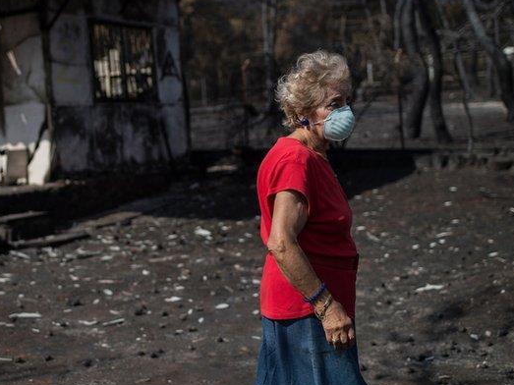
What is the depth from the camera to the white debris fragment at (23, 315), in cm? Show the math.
Opposite edges: (8, 315), (42, 315)
True size parallel to the image plane ~ 29.8 cm
Size in the image = 42 - 8 = 34 px
Focal length ~ 740 px
Depth = focal length * true size / size in the image = 740 * 29.8 / 34 = 648.6 cm
